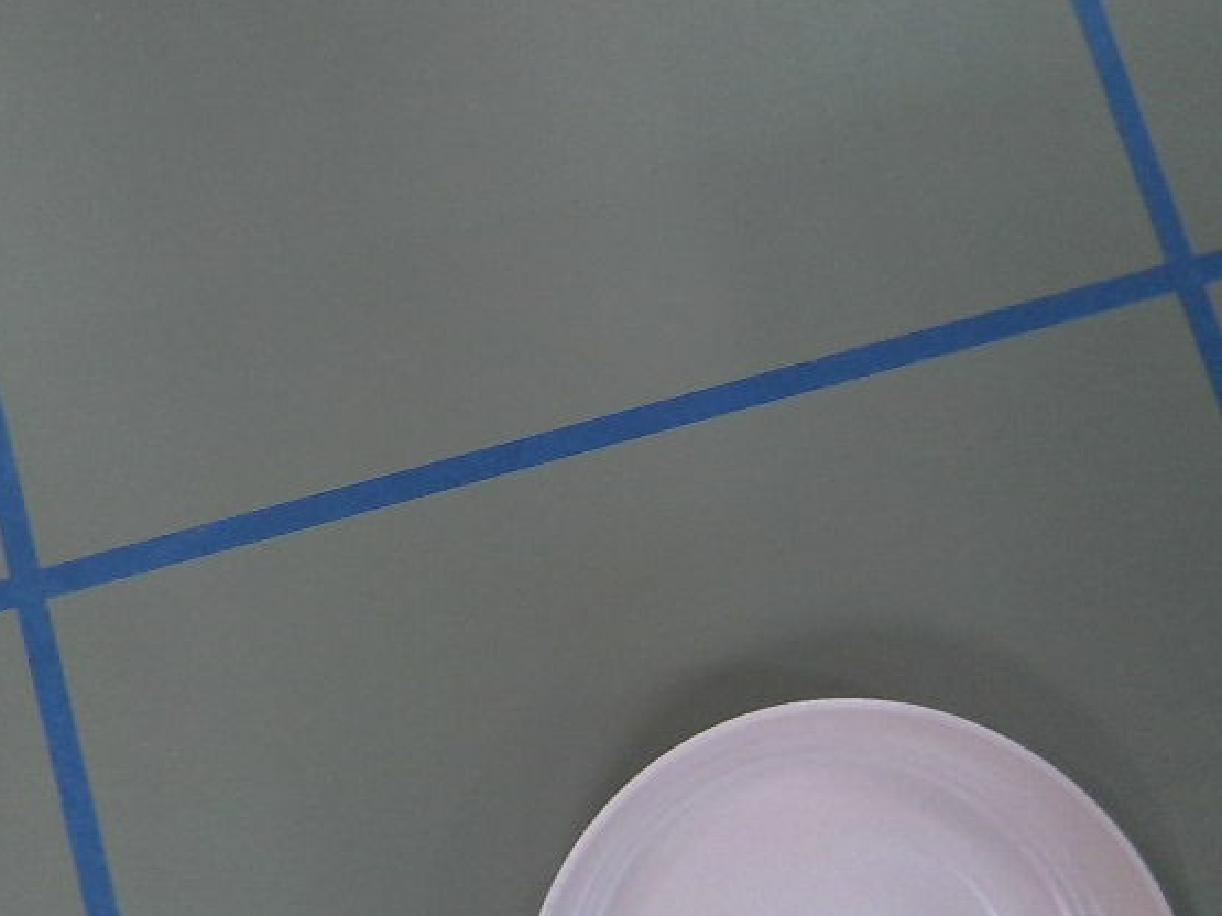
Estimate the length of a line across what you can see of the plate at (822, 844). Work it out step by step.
Physical size ~ 16.8 cm
Opposite edges: (575, 846), (1130, 846)
Apparent size = 1130 - 575 = 555 px
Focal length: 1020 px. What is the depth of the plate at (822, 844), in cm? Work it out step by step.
Depth = focal length * physical size / apparent size = 1020 * 16.8 / 555 = 30.9 cm
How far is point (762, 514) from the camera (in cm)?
34.1
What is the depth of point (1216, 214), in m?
0.35
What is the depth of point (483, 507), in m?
0.34
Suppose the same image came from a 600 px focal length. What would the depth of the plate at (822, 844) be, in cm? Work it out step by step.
Depth = focal length * physical size / apparent size = 600 * 16.8 / 555 = 18.2 cm
